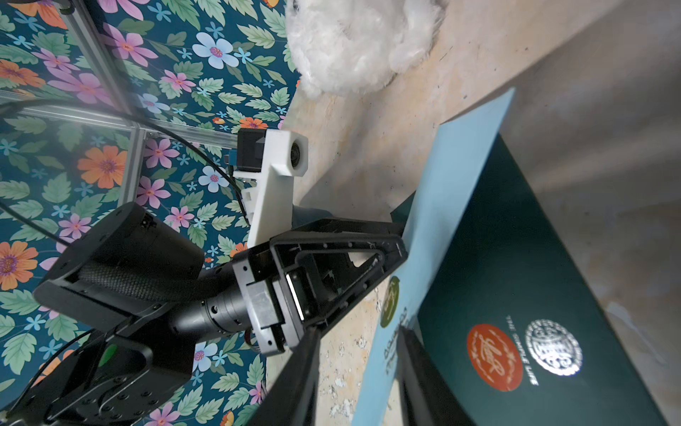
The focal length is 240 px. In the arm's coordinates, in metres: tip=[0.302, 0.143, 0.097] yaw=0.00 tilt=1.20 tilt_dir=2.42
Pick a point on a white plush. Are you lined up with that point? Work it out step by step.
White plush: at (355, 42)
Where the gripper would land, going straight down: (490, 320)
Offset right in the picture: about -0.046 m
Offset up in the picture: about 0.184 m
Picture right, in the arm's axes = (cos(yaw), sin(yaw)) = (cos(0.00), sin(0.00)) = (1.000, 0.000)
Picture up, in the arm's axes = (-sin(yaw), cos(yaw)) = (0.000, 1.000)
Move = offset right * picture right + offset up * picture up = -0.046 * (1.000, 0.000) + 0.184 * (0.000, 1.000) = (-0.046, 0.184) m
Goal = tip + move = (0.302, 0.143) + (-0.046, 0.184) = (0.256, 0.327) m
Length of the move = sqrt((-0.046)^2 + 0.184^2) = 0.190 m
Lined up (within 0.02 m)? 0.190 >= 0.02, so no
